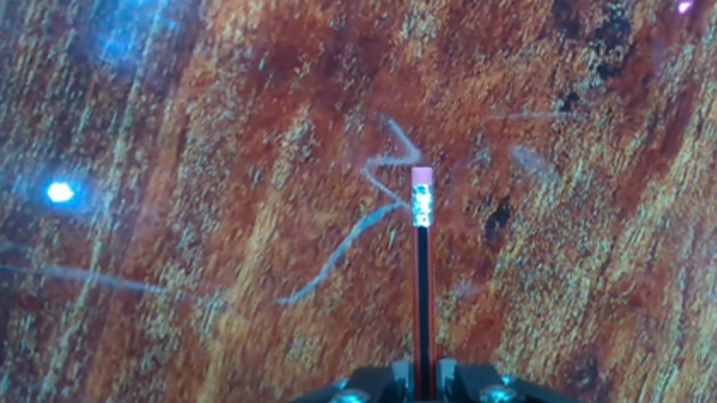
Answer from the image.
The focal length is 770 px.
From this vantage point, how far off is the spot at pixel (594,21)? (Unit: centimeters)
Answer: 29.3 cm
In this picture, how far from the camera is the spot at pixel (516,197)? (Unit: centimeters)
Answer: 30.5 cm
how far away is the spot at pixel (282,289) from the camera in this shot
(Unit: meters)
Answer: 0.324 m
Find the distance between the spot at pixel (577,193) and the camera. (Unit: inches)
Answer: 11.8 in
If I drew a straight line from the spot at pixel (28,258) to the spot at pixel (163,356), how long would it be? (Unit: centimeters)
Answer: 7.0 cm
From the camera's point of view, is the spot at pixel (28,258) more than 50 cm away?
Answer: nope
